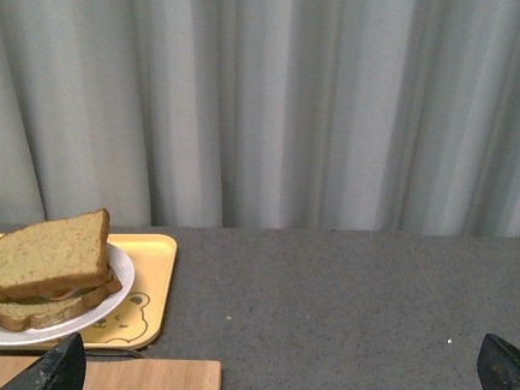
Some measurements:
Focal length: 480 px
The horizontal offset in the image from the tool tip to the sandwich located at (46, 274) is 20 cm left.
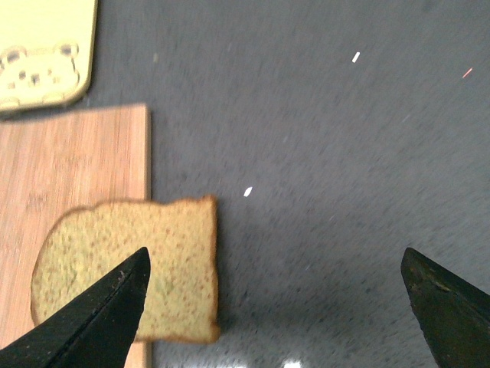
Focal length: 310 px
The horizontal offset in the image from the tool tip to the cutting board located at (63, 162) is 18 cm left.
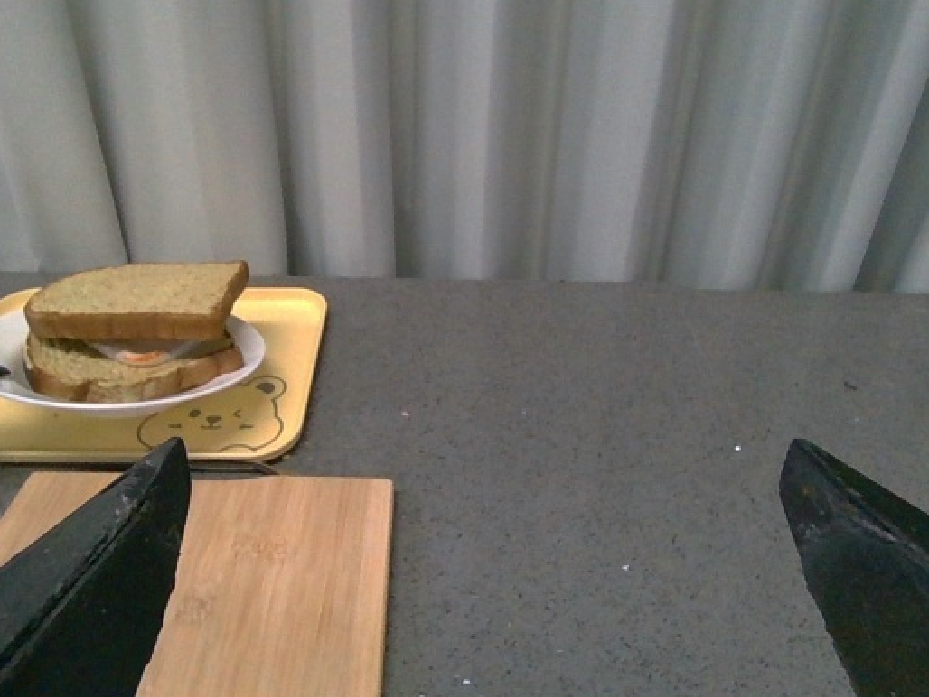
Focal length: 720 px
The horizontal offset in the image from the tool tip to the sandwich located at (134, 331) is 20 cm left.
